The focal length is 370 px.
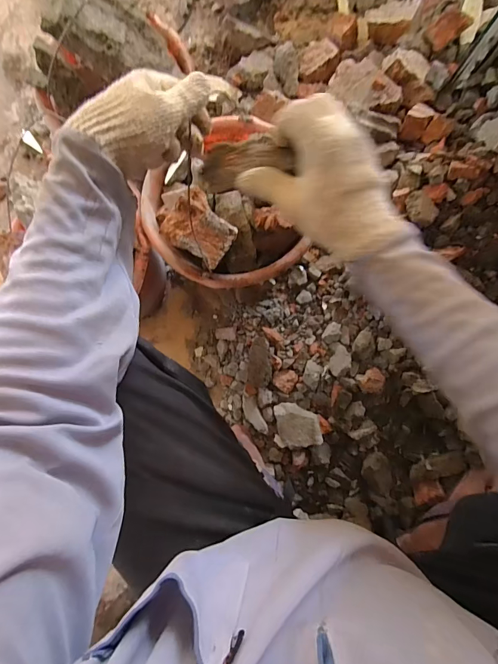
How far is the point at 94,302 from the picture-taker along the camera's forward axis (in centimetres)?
28.9

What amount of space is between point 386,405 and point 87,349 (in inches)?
19.06

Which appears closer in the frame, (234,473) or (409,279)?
(409,279)

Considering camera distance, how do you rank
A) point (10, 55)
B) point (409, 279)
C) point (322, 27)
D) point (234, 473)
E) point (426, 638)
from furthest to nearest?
point (10, 55) → point (322, 27) → point (234, 473) → point (409, 279) → point (426, 638)

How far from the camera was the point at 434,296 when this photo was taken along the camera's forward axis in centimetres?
28.1

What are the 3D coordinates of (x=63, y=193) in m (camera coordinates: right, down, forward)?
(-0.137, -0.102, 0.273)

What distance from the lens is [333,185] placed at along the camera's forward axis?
11.49 inches

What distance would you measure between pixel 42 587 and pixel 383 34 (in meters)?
0.823

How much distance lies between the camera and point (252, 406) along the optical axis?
631 millimetres

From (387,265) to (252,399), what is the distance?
39.7 cm

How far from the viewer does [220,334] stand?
649 millimetres

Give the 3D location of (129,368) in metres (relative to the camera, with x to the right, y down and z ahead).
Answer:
(-0.104, 0.032, 0.321)

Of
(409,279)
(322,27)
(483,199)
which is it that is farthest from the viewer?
(322,27)

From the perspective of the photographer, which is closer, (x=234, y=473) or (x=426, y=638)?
(x=426, y=638)

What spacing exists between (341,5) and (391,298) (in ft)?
2.110

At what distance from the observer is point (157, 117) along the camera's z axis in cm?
29.9

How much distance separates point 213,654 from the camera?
18.8cm

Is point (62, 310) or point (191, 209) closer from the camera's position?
point (62, 310)

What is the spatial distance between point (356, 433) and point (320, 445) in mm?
64

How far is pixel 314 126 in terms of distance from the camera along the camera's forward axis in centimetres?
28.5

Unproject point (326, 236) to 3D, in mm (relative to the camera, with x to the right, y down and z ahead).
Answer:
(64, -79, 305)

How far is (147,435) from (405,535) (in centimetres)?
46.2

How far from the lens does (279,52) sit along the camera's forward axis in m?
0.631
